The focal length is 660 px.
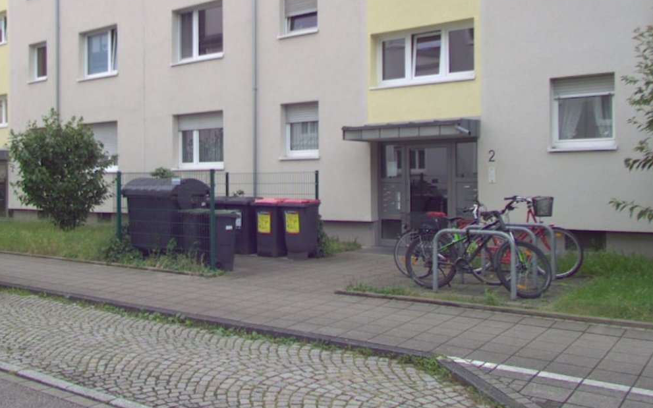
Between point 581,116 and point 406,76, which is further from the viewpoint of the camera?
point 406,76

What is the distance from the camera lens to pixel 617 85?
38.7 feet

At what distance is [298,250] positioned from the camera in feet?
38.6

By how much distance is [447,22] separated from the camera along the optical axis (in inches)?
515

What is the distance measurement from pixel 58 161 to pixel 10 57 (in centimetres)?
867

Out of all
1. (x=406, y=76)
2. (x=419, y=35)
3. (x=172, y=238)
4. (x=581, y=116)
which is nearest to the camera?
(x=172, y=238)

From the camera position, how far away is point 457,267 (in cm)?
881

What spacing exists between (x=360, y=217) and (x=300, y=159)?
187 cm

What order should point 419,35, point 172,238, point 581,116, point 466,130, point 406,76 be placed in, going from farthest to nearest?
point 406,76, point 419,35, point 581,116, point 466,130, point 172,238

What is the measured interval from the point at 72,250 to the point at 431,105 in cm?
741

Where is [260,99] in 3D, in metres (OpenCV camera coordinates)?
(-1.54, -2.37, 15.31)

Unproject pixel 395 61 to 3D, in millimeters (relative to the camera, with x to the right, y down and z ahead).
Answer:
(1496, -3068, 14934)

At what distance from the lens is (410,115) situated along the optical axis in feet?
44.3

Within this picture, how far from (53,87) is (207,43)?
17.7 feet

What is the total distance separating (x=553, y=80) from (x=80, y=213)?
1042 cm

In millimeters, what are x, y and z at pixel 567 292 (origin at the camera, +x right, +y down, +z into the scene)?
(3234, 1160, 9832)

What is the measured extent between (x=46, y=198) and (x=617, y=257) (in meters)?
11.3

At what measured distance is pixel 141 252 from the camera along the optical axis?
443 inches

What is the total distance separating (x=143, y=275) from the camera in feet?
32.8

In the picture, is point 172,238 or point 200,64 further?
point 200,64

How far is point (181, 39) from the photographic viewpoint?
1690 centimetres

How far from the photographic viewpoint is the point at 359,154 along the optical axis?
14.1 m

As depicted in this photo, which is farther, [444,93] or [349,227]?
[349,227]
